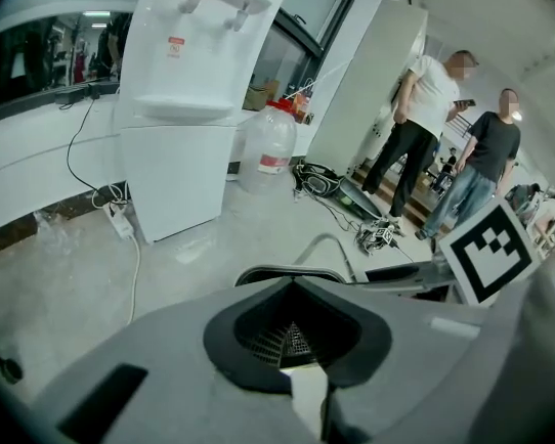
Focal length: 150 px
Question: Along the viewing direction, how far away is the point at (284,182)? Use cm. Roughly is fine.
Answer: It's 110 centimetres away.

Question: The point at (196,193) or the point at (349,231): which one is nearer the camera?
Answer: The closer one is the point at (196,193).

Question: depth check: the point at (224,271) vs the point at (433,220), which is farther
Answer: Looks like the point at (433,220).

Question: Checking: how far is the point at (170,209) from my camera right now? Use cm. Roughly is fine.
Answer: Maybe 44 centimetres.

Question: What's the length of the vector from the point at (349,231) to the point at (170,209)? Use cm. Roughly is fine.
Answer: 94 centimetres or so.

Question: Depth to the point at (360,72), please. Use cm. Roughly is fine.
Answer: About 80 centimetres.

